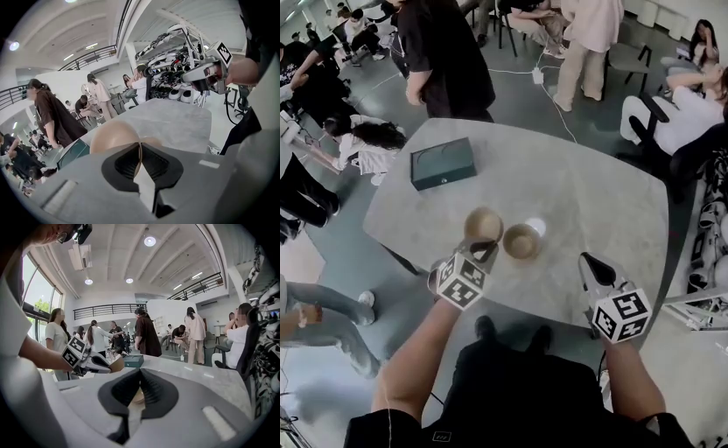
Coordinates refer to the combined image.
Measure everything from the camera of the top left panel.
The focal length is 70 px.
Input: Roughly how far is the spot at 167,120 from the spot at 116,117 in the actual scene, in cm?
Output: 48.2 cm
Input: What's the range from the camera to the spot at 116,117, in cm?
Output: 65.0 cm
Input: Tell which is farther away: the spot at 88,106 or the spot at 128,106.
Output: The spot at 88,106
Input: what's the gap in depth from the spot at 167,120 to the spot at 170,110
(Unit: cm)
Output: 9.4 cm
